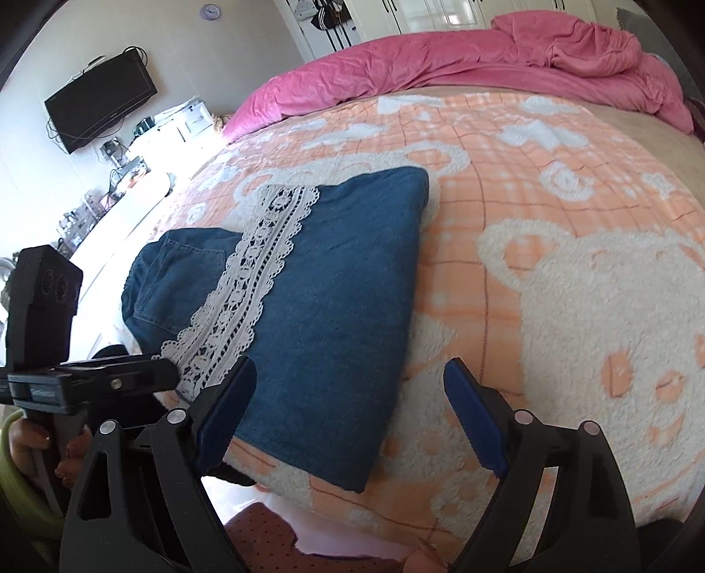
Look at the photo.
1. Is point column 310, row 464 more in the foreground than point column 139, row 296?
Yes.
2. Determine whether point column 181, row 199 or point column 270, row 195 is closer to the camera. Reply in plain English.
Should be point column 270, row 195.
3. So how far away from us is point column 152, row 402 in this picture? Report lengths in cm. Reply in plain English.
It's about 21.6 cm away.
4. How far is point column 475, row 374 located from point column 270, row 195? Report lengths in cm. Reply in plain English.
Around 23.2 cm.
